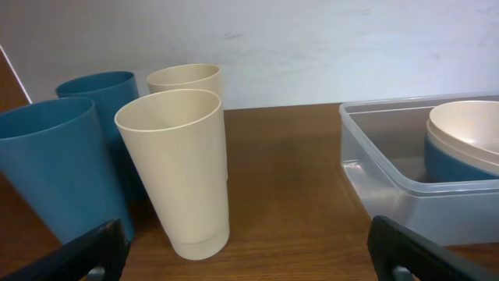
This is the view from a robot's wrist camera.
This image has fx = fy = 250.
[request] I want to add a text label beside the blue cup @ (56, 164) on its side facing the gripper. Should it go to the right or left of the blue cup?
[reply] right
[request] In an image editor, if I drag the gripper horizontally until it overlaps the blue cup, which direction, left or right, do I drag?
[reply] left
